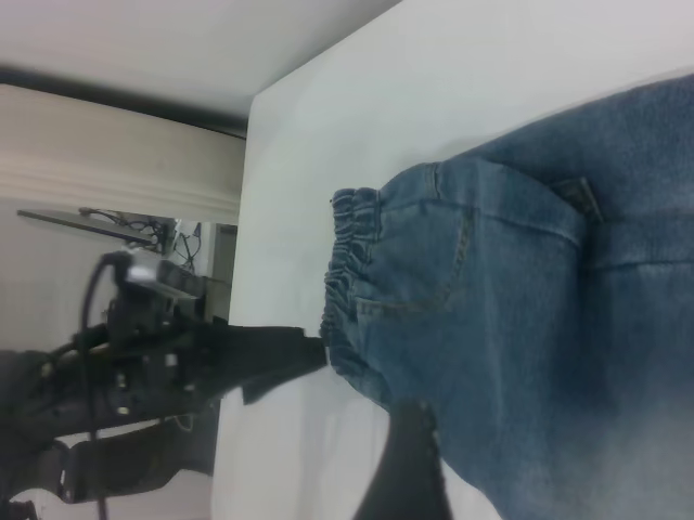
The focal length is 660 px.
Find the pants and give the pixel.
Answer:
[543, 324]

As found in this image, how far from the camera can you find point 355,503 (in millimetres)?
509

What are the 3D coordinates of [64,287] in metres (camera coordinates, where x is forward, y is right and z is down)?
(2.401, -0.998, 0.079)

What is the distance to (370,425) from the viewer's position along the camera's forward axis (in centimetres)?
49.7

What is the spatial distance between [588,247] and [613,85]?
0.080 m

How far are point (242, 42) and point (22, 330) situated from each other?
209.3cm

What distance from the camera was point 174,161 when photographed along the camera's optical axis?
93.9cm

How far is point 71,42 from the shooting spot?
75.3cm

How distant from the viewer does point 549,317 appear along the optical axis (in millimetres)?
296

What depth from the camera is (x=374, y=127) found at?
21.53 inches

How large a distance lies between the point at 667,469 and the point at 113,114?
82.2 cm

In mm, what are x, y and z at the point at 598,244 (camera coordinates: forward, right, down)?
(302, 117, -10)

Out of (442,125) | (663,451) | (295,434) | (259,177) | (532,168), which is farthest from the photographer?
(259,177)

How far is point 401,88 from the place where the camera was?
510 mm

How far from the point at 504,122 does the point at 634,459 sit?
20.5cm

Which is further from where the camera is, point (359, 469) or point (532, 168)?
point (359, 469)

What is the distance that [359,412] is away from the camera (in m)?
0.516

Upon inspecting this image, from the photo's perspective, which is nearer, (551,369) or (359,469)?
(551,369)
